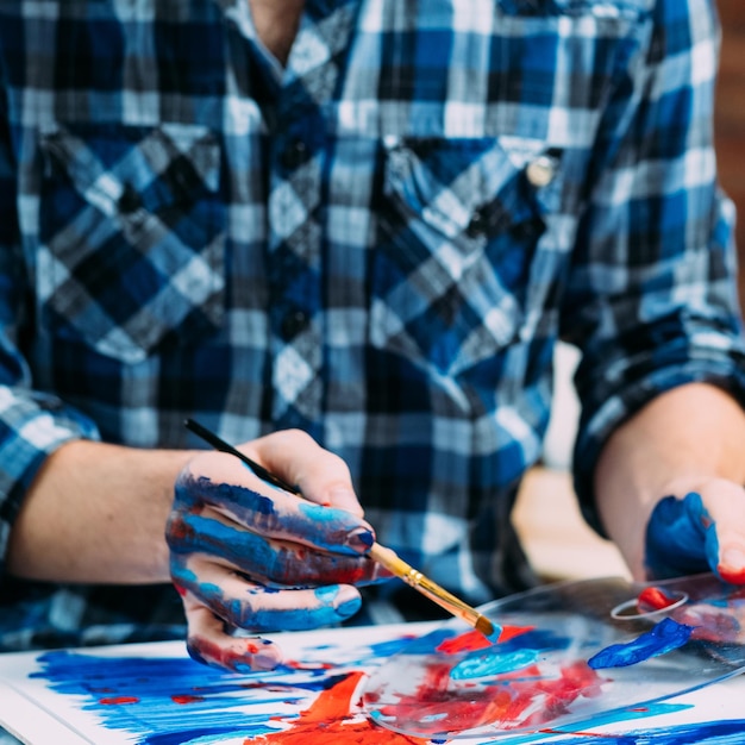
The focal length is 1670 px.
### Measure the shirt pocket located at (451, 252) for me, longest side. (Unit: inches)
5.3 inches.

